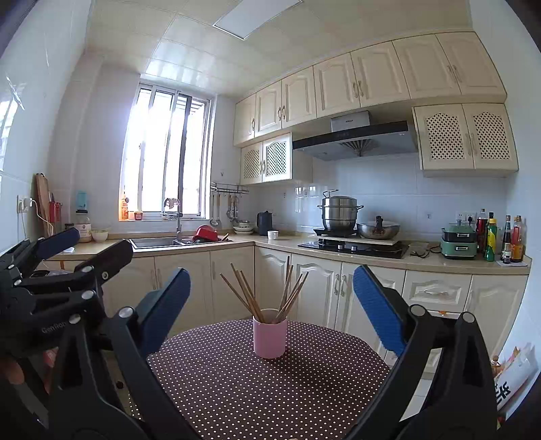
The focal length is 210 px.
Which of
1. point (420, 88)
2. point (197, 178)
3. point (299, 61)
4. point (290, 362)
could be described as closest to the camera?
point (290, 362)

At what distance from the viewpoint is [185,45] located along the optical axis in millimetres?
1191

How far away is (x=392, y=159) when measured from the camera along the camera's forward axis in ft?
4.816

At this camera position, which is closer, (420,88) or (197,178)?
(420,88)

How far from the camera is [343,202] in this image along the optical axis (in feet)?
4.766

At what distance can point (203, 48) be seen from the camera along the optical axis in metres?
1.282

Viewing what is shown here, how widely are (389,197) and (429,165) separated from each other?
1.700 feet

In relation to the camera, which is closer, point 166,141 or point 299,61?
point 299,61

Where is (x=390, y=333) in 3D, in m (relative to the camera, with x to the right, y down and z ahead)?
(0.050, 0.052, 0.066)

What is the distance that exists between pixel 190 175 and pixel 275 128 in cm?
99.9

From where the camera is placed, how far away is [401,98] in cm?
101.0

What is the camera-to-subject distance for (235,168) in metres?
2.313

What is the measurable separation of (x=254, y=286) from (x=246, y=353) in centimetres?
137.1

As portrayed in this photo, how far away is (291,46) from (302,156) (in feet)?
3.402

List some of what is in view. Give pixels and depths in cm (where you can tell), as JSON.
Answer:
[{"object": "steamer pot", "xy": [339, 211], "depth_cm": 145.9}, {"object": "round table", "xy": [270, 399]}]

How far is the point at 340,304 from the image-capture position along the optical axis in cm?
118.9

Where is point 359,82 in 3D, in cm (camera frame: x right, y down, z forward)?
(63.9, -92.1, 121.2)

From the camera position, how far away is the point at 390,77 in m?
1.037
